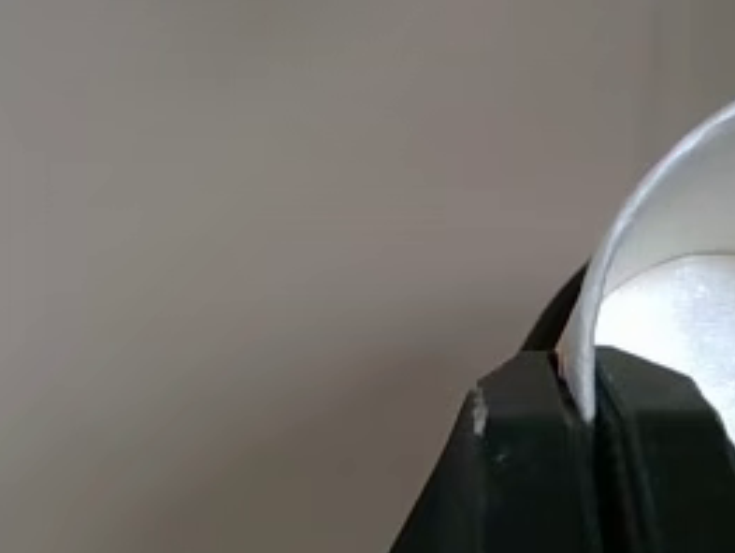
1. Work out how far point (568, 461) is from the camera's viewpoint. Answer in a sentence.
That's 71 mm.
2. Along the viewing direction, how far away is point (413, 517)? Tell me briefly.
Estimated at 72 mm.
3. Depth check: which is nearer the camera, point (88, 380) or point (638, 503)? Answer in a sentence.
Point (638, 503) is closer to the camera.
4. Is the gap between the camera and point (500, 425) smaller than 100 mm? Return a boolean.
True
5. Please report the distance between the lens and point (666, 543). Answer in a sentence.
That's 64 mm.
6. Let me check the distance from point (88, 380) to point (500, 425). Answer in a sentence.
That's roughly 281 mm.
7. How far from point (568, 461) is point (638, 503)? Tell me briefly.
Roughly 6 mm in a straight line.
